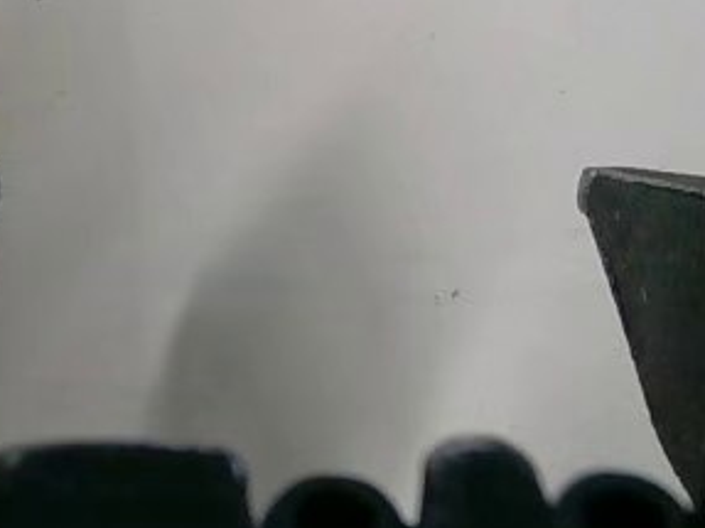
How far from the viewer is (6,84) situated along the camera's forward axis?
0.528 ft

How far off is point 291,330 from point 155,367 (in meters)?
0.02

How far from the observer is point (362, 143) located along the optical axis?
0.535ft

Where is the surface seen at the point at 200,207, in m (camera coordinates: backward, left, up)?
(-0.152, 0.024, 0.009)

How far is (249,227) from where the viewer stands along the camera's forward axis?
15.1cm

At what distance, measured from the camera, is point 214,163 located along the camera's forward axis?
0.16 m

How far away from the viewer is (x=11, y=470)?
0.169ft

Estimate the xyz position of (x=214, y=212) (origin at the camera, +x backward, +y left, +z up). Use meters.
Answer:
(-0.152, 0.022, 0.008)

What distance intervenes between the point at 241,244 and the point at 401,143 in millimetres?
34

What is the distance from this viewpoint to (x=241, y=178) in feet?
0.51

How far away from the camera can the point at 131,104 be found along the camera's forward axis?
6.38 inches

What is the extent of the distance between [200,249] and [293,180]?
0.02 m

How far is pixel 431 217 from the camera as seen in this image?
0.512 ft

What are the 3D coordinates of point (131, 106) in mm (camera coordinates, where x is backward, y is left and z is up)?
(-162, 38, 27)

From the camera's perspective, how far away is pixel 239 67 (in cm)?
16.9

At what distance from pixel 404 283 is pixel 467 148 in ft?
0.10
